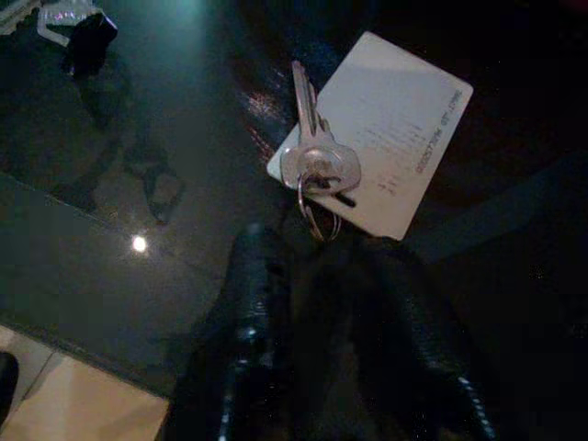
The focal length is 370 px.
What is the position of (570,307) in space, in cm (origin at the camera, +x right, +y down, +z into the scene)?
(10.0, 3.3, 13.4)

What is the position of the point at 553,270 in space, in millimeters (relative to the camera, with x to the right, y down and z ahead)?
(97, 20, 138)

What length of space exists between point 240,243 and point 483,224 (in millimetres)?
96

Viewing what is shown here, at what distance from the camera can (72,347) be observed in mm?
105

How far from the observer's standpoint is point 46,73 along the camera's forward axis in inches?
5.01

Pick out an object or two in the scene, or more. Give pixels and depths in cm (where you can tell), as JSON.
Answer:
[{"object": "ring", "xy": [301, 198]}, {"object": "white card", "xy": [391, 123], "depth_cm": 14.6}]

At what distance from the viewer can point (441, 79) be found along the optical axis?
158 millimetres

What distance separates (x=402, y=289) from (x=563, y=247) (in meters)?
0.110

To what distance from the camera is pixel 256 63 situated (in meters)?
0.145

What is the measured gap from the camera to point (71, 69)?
11.7 centimetres

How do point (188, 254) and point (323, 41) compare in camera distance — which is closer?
point (188, 254)

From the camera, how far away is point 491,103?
160 mm

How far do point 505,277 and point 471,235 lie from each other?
0.062ft

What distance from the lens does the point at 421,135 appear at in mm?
146

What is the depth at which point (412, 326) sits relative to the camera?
0.064 metres

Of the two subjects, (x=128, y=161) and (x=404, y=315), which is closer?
(x=404, y=315)
